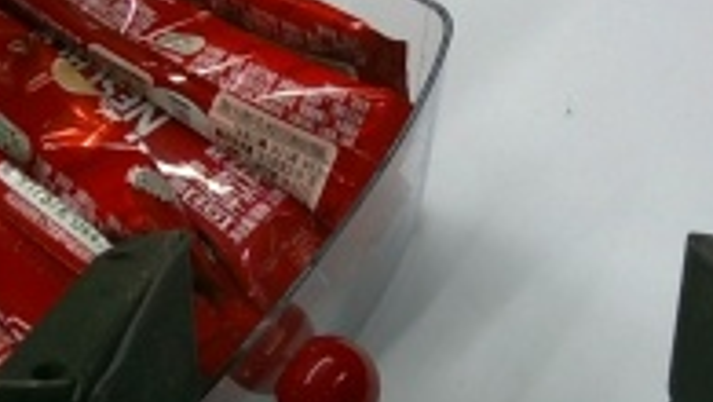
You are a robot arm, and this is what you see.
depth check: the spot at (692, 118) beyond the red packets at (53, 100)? Yes.
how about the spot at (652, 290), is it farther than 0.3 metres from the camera No.
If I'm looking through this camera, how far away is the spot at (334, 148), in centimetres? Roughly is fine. Approximately 12 centimetres.
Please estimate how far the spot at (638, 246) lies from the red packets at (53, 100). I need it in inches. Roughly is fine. Roughly 5 inches in a straight line.
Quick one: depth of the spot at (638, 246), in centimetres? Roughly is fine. 17 centimetres from the camera.
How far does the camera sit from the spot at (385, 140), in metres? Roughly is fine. Roughly 0.12 metres.
